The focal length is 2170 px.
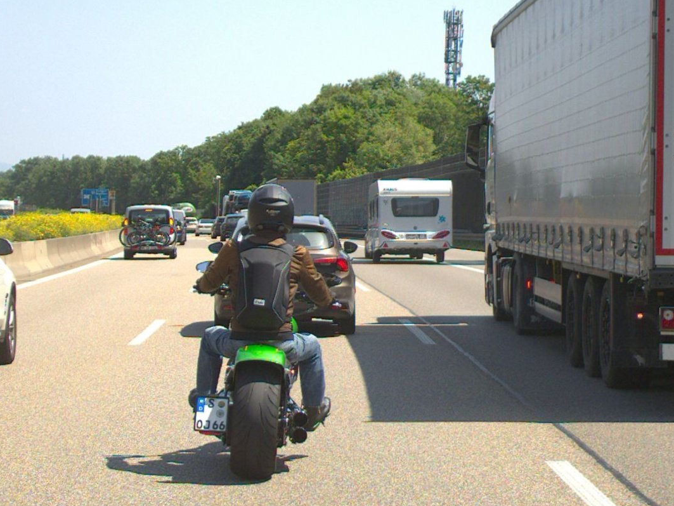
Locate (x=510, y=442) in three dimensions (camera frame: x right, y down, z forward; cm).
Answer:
(115, 124, 1440)

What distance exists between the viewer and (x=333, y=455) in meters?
13.5

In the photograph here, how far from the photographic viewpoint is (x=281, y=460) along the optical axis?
1147cm

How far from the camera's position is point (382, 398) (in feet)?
58.1

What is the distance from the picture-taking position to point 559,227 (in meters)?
23.8

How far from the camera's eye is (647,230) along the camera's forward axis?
1710 centimetres

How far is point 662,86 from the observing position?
15.5 m

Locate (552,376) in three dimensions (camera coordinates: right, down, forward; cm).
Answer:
(198, 113, 2000)

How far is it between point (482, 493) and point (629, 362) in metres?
7.00

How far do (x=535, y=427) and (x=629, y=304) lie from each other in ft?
11.5

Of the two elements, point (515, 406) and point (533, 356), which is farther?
point (533, 356)

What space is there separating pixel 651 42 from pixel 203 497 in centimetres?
626

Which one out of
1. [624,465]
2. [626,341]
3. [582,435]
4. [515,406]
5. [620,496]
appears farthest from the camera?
[626,341]

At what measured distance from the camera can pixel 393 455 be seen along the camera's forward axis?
533 inches

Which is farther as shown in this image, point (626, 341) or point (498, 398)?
point (626, 341)

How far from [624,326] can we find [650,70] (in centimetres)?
419

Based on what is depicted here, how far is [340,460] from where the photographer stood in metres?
13.3

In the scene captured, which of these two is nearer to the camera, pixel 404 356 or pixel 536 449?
pixel 536 449

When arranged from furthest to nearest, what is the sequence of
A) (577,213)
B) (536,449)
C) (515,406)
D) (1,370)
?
(577,213), (1,370), (515,406), (536,449)

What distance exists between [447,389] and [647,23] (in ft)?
11.7

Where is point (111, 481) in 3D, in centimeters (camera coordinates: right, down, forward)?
(-127, 127, 1219)

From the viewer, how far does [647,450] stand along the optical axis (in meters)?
13.9

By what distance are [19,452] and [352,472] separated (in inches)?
89.8
